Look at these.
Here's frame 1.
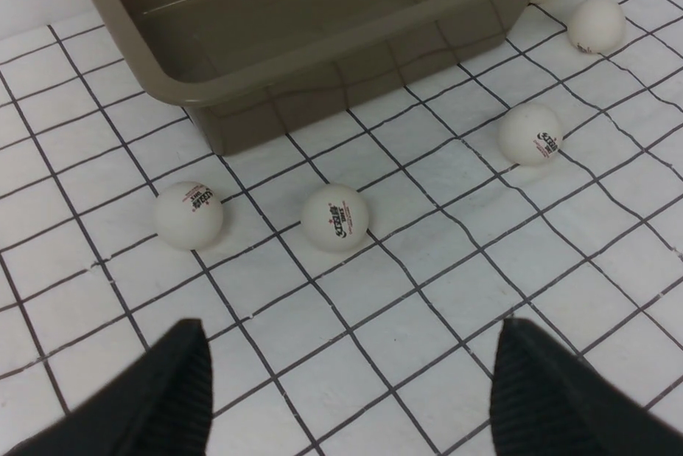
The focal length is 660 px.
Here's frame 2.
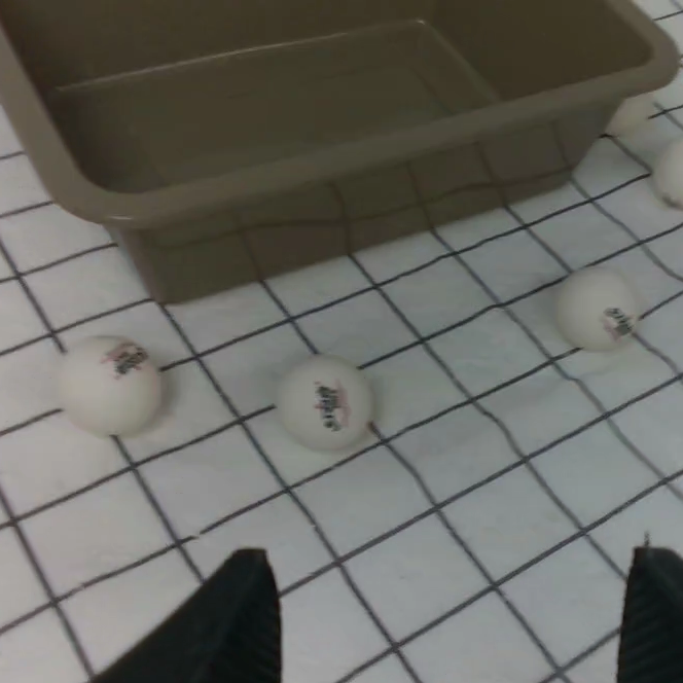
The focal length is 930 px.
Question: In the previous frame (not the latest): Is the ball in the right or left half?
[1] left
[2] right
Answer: [1]

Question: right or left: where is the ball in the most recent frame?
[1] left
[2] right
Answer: [1]

